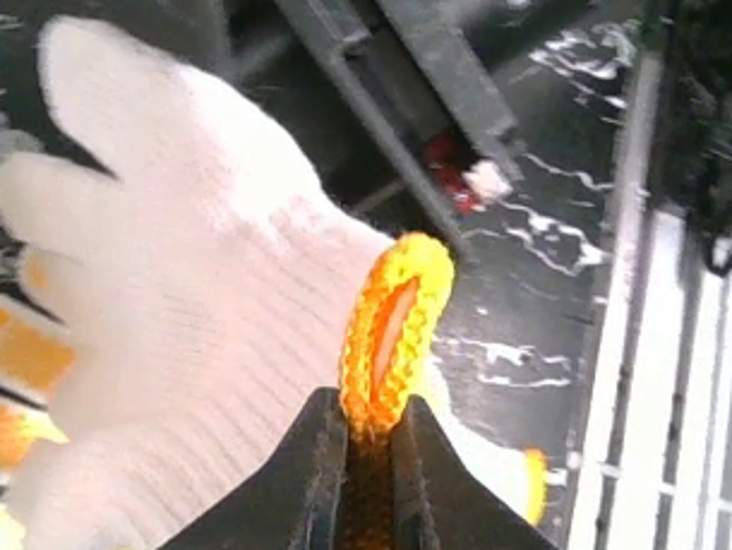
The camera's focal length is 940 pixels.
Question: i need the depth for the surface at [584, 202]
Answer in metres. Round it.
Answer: Close to 0.44 m.

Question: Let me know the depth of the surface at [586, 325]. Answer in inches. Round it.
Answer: Estimated at 17 in.

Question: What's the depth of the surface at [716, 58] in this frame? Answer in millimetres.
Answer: Estimated at 470 mm.

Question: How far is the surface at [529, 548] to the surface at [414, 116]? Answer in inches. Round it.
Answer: Approximately 5 in.

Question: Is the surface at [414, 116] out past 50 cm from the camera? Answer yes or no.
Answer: No.

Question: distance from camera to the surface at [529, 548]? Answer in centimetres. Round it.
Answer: I'd say 8 cm.

